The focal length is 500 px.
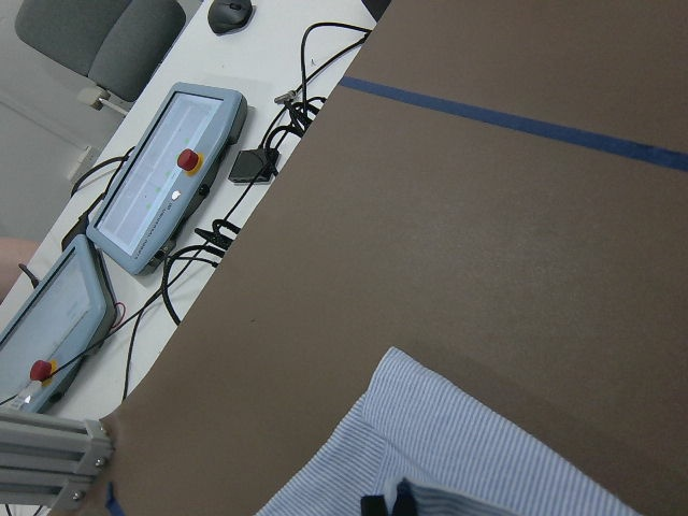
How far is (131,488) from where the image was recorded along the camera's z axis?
0.393 meters

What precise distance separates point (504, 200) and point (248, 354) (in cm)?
21.7

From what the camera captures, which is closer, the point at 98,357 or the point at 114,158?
the point at 98,357

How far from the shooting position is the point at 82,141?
6.778ft

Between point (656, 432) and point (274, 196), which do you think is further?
point (274, 196)

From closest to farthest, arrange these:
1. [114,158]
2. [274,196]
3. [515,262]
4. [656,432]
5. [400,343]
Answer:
[656,432], [515,262], [400,343], [274,196], [114,158]

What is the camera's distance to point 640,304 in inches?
9.48

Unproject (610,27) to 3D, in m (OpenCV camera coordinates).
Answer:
(0.168, -0.145, 0.314)

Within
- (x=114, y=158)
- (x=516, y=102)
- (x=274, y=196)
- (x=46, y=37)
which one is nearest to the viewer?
(x=516, y=102)

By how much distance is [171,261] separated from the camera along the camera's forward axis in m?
0.499

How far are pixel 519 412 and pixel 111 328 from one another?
2.039ft

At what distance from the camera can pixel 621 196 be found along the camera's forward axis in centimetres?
26.7

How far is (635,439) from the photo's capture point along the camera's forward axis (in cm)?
21.9

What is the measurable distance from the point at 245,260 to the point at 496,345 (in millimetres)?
233

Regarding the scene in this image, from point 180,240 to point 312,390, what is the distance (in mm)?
429

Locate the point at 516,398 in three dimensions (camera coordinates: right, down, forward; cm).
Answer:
(8.8, 7.3, 25.5)

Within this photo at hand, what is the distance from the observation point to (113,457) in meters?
0.417

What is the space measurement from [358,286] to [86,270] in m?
0.571

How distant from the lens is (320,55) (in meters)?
0.680

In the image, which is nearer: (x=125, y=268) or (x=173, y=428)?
(x=173, y=428)

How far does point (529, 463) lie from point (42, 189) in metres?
2.254

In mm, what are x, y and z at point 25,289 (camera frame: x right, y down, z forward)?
(-595, 62, 921)

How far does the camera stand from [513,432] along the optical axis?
9.03 inches
